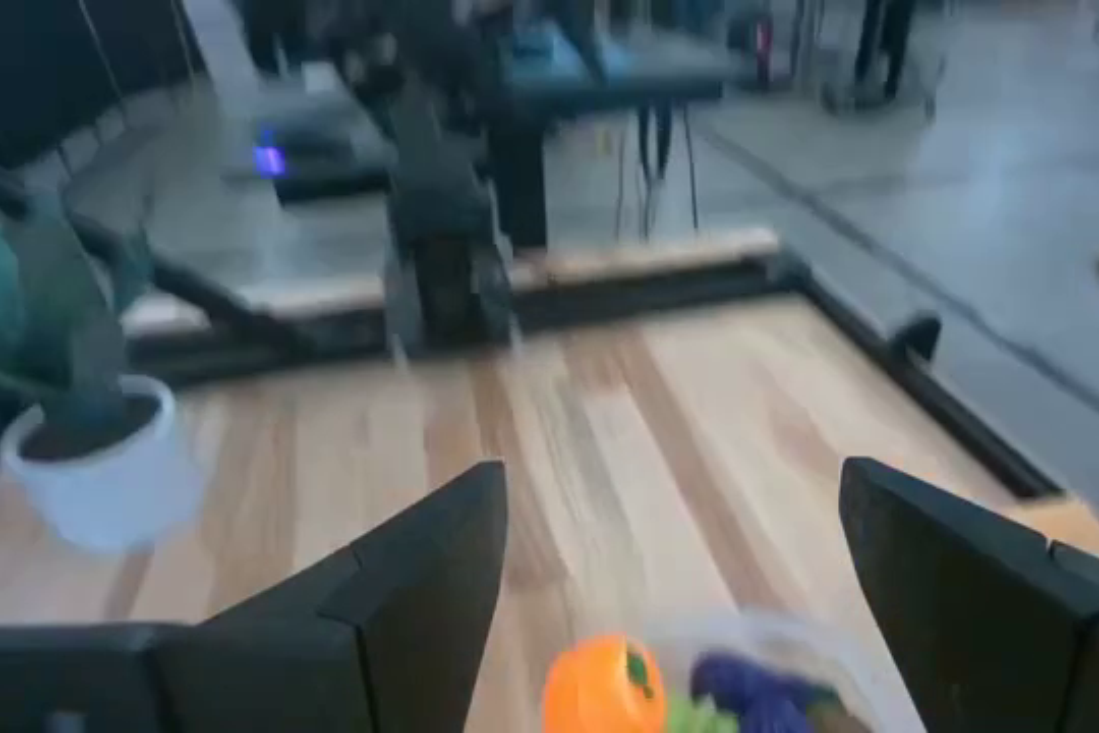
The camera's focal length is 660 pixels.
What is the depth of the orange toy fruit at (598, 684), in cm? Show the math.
Real size ≈ 5.0 cm
Edge pixels: (546, 684), (662, 684)
Size in the image = 662 − 546 = 116 px
Depth = focal length × real size / size in the image = 660 × 5.0 / 116 = 28.4 cm
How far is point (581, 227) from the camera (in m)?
2.81
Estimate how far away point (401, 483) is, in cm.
48.5
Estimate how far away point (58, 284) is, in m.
0.34
